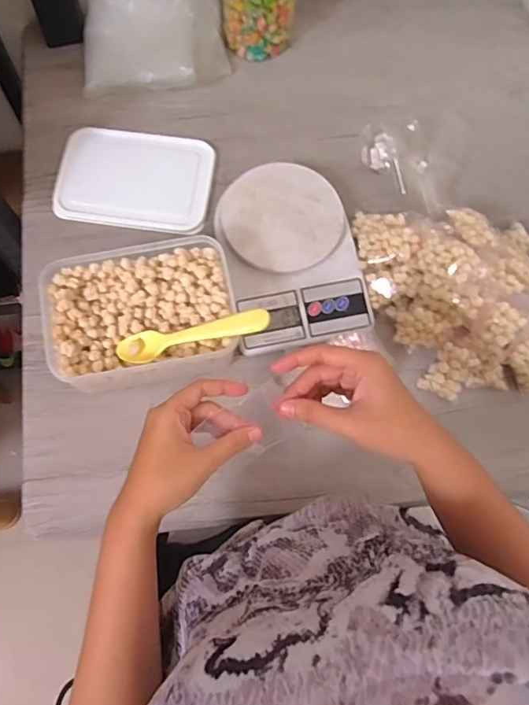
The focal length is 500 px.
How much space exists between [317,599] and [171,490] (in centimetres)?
12.5

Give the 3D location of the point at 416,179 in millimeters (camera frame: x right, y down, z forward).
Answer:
(166, -195, 597)

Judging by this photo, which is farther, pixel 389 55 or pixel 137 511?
pixel 389 55

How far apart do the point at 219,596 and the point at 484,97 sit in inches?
26.40

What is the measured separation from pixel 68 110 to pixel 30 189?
0.123 meters

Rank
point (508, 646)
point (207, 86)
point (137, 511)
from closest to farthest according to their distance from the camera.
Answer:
point (508, 646) → point (137, 511) → point (207, 86)

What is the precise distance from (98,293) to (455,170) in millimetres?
447

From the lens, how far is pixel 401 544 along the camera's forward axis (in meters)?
0.341

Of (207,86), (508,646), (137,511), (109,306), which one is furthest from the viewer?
(207,86)

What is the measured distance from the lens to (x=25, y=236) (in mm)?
576

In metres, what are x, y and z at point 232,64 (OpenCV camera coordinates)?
(-0.046, -0.384, 0.668)

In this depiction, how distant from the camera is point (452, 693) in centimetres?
22.6

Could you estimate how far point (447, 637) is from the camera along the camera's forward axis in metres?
0.245

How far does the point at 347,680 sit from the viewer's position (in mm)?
237

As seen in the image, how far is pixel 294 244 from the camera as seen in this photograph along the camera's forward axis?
22.20 inches

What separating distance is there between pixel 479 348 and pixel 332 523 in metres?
0.266

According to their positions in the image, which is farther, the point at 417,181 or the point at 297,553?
the point at 417,181

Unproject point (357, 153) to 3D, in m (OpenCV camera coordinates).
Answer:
(0.110, -0.244, 0.640)

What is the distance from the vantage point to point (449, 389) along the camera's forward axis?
0.559 m

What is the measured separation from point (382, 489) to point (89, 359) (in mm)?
320

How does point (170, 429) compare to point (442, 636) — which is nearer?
point (442, 636)

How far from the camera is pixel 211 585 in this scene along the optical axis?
36.3cm

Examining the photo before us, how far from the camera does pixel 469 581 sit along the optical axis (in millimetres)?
276
